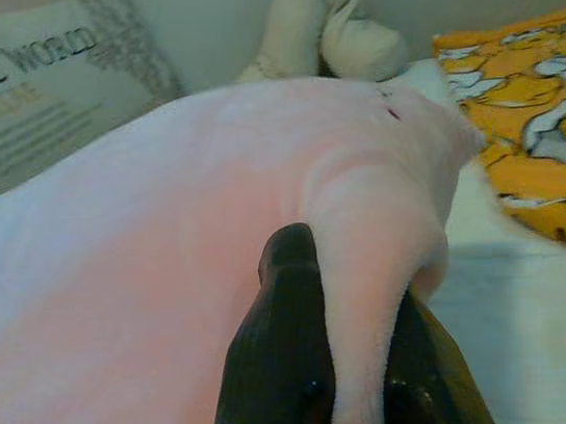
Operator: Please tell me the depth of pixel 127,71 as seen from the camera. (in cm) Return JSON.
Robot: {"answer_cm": 111.6}
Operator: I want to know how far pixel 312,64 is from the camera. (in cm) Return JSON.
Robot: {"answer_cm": 102.6}
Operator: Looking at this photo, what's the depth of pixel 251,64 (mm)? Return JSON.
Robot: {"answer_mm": 1058}
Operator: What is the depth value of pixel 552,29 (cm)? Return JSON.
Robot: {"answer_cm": 87.8}
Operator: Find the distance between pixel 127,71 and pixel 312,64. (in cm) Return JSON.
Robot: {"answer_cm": 49.1}
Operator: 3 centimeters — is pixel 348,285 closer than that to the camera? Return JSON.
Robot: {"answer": false}
